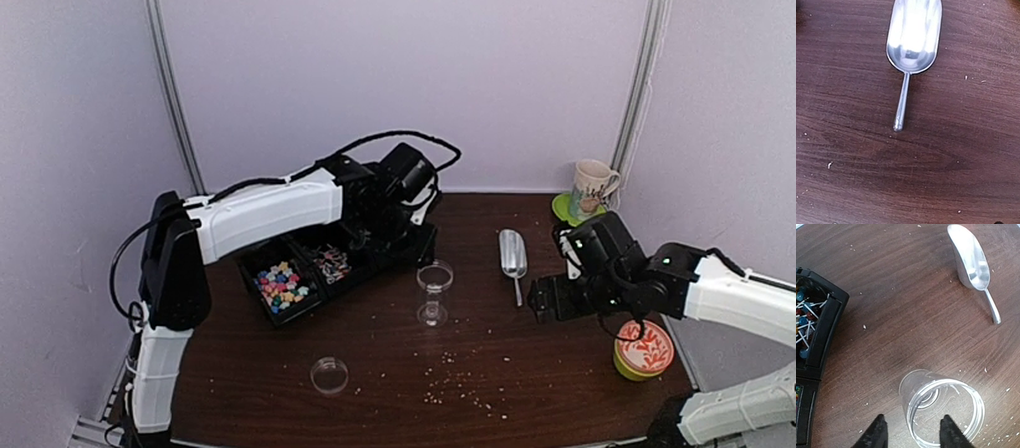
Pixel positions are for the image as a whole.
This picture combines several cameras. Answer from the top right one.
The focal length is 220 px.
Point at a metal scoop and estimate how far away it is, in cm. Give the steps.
Position in the image: (914, 29)
Endpoints: (886, 54), (934, 61)
Size in pixels = √((934 − 886)² + (61 − 54)²) = 49 px
True size ≈ 5.4 cm
Distance = focal length × true size ÷ size in pixels = 220 × 5.4 ÷ 49 = 24.2 cm
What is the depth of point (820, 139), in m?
0.247
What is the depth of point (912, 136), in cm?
24.4
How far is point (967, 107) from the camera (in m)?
0.251
